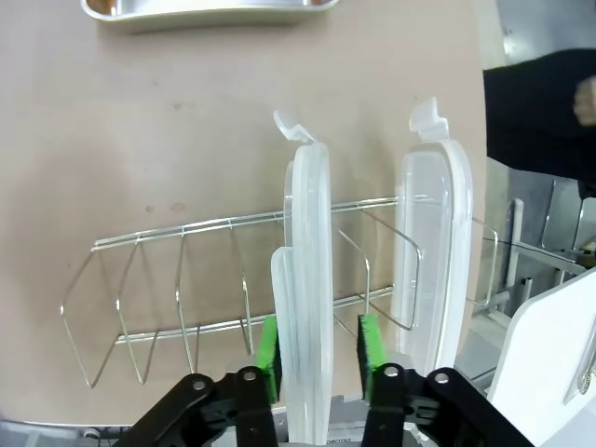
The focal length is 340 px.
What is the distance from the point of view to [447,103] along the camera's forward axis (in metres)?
0.294

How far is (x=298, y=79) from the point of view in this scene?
25.3cm

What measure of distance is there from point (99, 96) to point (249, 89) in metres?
0.119

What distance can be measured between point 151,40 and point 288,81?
0.378ft

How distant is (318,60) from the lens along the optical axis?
253 mm

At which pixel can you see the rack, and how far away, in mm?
[183, 230], 258 mm

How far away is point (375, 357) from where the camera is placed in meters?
0.113

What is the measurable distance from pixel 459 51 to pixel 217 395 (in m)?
0.358

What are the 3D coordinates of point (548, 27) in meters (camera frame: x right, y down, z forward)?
(1.530, -1.248, 1.361)

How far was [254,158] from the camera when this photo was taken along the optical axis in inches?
10.22

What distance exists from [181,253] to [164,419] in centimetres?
19.2

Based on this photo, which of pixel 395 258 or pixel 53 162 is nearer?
pixel 53 162

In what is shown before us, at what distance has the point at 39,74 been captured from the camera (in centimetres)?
19.4

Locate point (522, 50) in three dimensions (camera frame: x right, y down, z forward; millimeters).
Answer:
(1209, -976, 1340)

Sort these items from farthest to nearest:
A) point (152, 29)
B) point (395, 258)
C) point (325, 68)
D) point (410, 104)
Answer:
point (395, 258) > point (410, 104) > point (325, 68) > point (152, 29)

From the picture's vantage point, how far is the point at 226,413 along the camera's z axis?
0.311 feet

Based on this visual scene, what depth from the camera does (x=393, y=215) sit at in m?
0.305

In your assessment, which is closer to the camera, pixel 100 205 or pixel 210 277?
pixel 100 205
